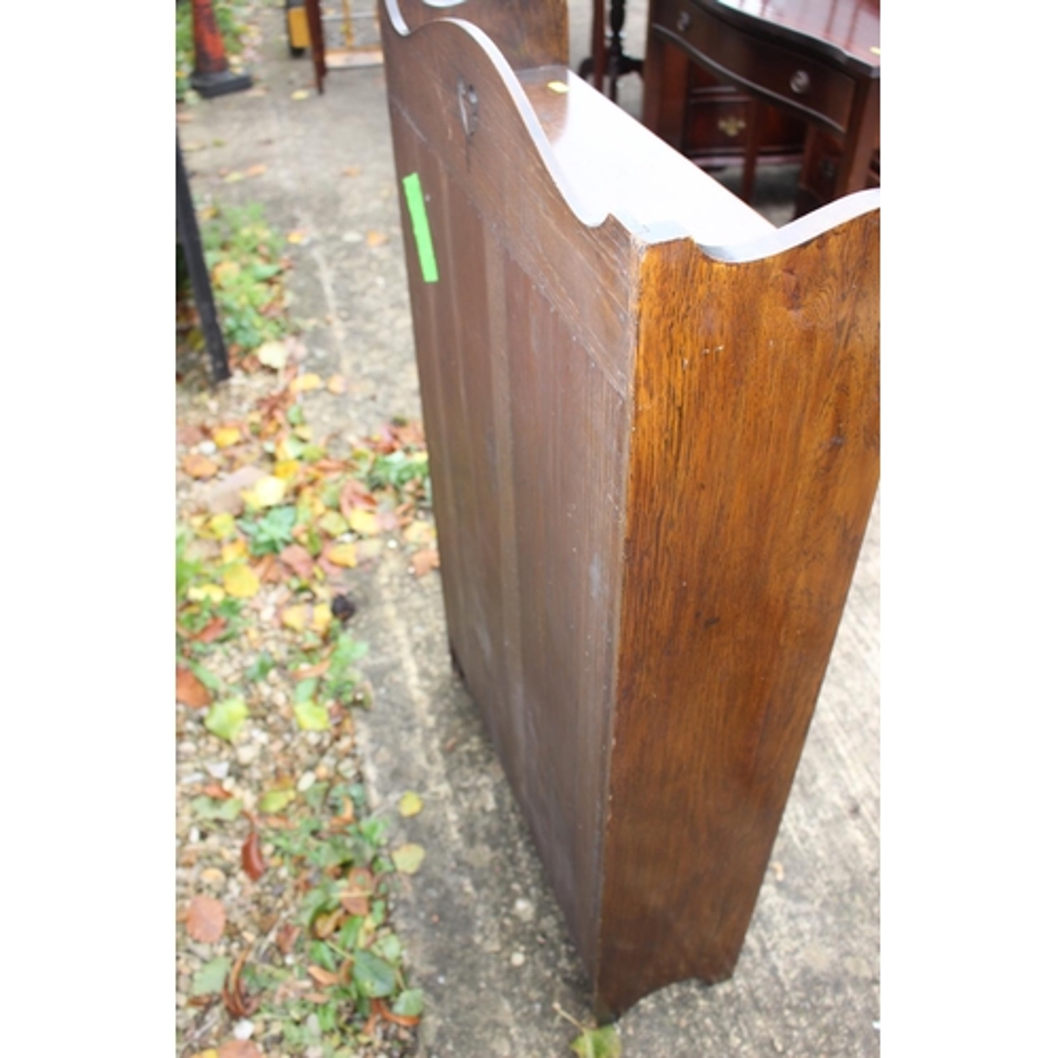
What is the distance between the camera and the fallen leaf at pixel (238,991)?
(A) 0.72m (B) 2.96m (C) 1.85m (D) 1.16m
C
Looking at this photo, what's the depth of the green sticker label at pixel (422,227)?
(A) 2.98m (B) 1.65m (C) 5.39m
B
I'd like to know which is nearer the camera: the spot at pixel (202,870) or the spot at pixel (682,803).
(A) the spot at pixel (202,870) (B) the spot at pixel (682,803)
B
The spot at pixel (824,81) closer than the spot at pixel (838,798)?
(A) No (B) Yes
A
